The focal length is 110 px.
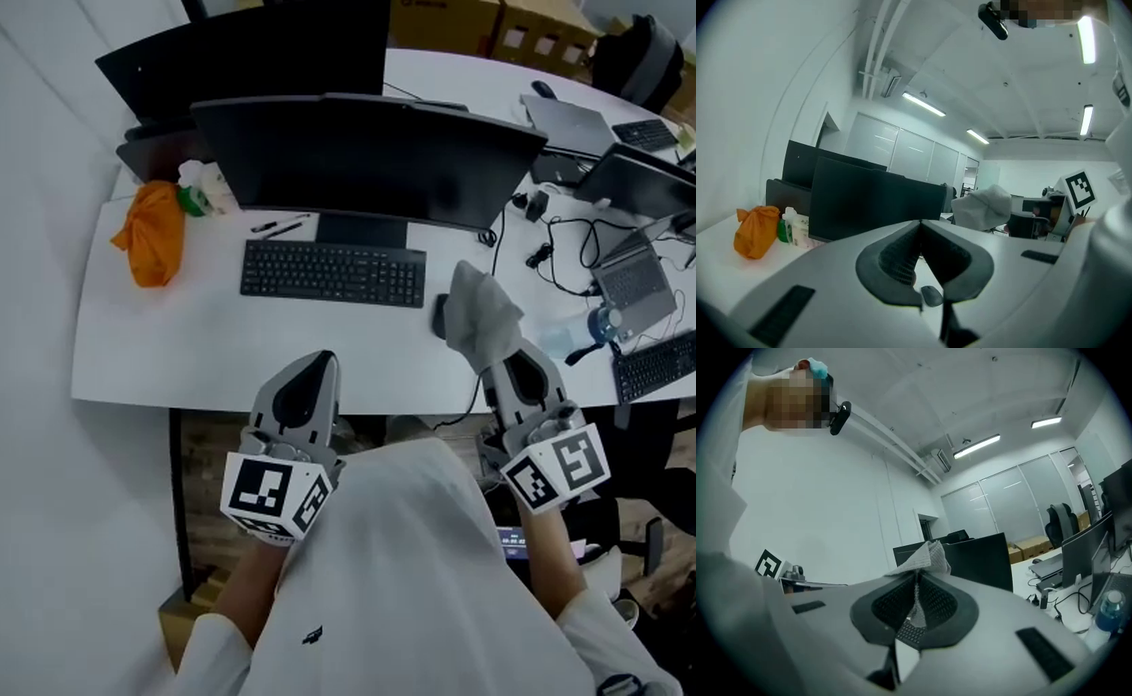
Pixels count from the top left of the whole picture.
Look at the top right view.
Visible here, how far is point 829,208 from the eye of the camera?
1.181ft

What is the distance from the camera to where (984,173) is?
171.88 inches

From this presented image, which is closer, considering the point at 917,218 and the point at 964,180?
the point at 917,218

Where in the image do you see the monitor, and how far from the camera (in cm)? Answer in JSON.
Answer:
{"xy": [875, 198], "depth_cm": 41.6}

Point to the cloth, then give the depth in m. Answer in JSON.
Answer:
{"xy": [984, 204], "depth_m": 0.201}

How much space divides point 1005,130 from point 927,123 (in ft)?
10.493

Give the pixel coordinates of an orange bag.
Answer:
(755, 232)

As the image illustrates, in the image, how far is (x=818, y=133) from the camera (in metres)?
1.236

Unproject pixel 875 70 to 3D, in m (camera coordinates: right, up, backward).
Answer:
(-0.716, 1.840, -1.515)

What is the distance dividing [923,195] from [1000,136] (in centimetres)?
552.3

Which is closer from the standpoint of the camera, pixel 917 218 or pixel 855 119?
pixel 917 218

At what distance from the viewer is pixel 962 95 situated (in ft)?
8.002

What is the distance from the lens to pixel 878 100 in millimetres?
2676

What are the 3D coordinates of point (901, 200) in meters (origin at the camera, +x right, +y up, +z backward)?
(-0.050, -0.107, -0.449)

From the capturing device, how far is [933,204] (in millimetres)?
498

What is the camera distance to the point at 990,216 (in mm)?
184

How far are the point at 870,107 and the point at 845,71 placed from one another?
1.353m

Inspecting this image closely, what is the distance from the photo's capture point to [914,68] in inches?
79.03

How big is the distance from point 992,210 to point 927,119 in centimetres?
367.6

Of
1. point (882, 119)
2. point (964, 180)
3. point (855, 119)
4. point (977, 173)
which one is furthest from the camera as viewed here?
point (977, 173)
